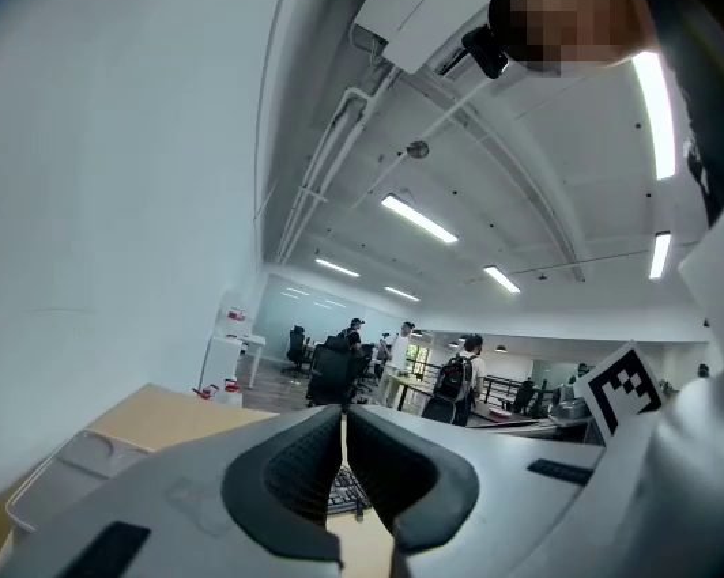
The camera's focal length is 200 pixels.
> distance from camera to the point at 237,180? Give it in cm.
It's roughly 99.9cm from the lens.
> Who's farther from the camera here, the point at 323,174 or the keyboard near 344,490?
That's the point at 323,174.
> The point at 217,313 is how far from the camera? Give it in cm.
It's about 156.8cm away.
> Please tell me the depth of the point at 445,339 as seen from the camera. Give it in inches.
Approximately 199.2in.
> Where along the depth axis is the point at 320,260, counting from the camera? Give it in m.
Somewhere near 4.628m.
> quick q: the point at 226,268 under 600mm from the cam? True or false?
false
